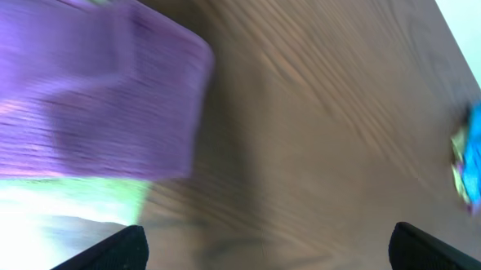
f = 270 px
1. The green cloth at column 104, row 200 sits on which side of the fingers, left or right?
left
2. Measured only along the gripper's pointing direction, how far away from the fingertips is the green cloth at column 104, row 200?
about 7.9 centimetres
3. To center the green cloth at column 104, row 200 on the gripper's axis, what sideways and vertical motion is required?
11.3 centimetres left, 4.7 centimetres down
